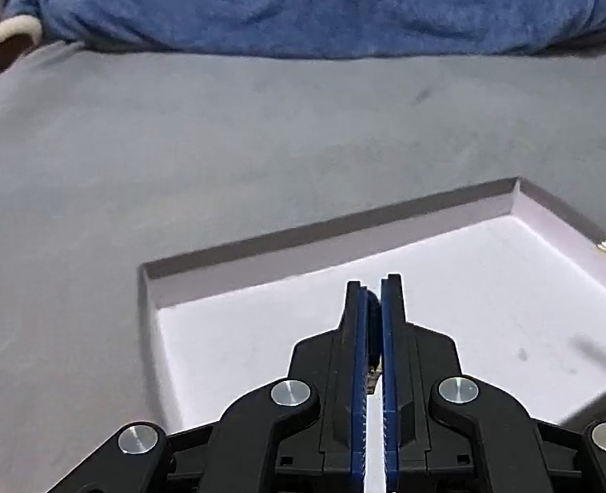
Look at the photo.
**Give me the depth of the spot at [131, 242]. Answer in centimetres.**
approx. 37 centimetres

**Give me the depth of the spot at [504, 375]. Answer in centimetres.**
approx. 25 centimetres

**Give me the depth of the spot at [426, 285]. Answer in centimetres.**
approx. 32 centimetres

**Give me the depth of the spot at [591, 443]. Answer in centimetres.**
approx. 6 centimetres

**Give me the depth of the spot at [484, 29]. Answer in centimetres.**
approx. 86 centimetres

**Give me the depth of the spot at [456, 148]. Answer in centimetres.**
approx. 50 centimetres

